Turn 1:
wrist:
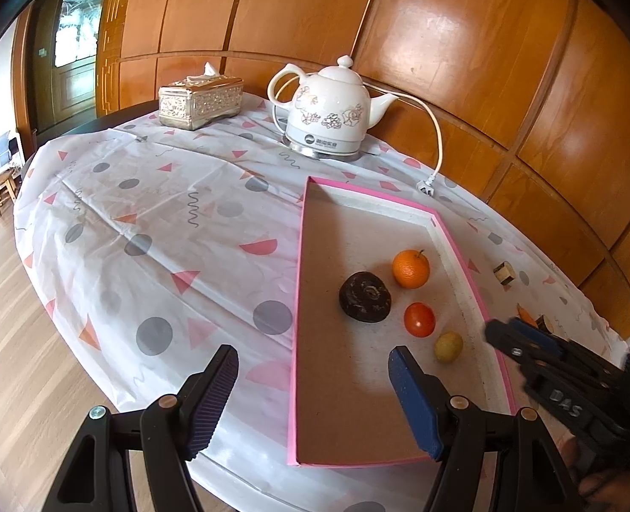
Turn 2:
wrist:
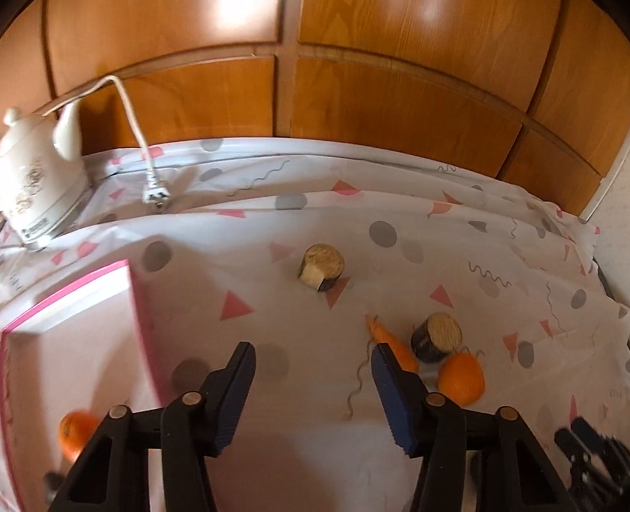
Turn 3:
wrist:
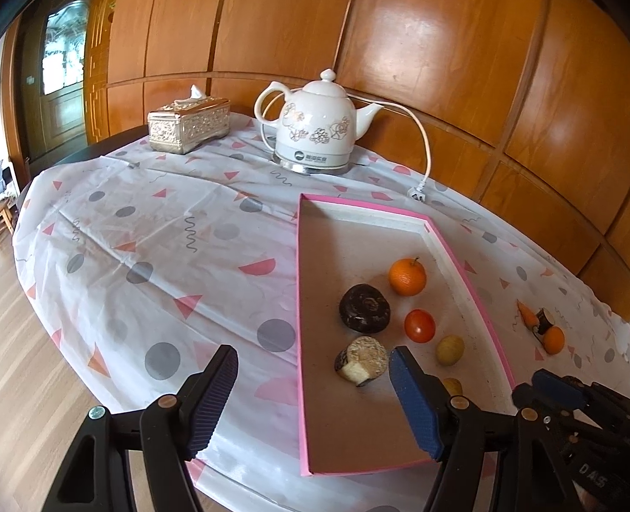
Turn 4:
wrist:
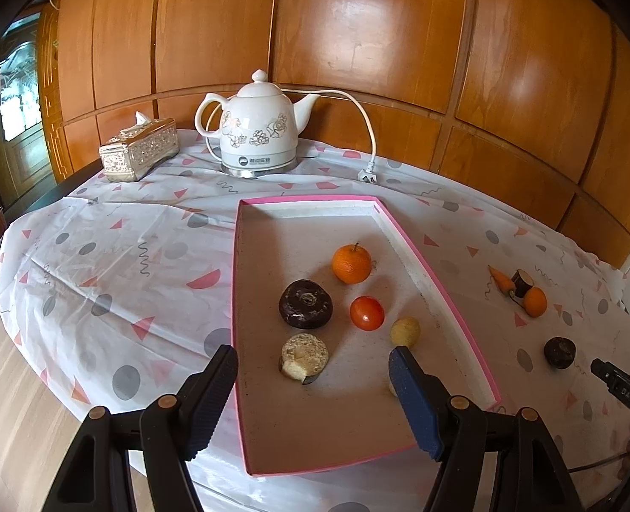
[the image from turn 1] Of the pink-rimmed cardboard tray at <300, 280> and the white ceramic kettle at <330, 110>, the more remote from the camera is the white ceramic kettle.
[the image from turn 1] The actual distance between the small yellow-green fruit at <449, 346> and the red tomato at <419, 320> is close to 1.4 inches.
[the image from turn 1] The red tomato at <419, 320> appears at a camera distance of 7.9 inches.
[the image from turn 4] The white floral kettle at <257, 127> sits 15.6 inches from the camera.
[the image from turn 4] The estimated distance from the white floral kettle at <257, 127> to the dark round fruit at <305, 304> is 13.0 inches.
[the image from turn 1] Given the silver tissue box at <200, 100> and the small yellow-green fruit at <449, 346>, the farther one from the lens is the silver tissue box.
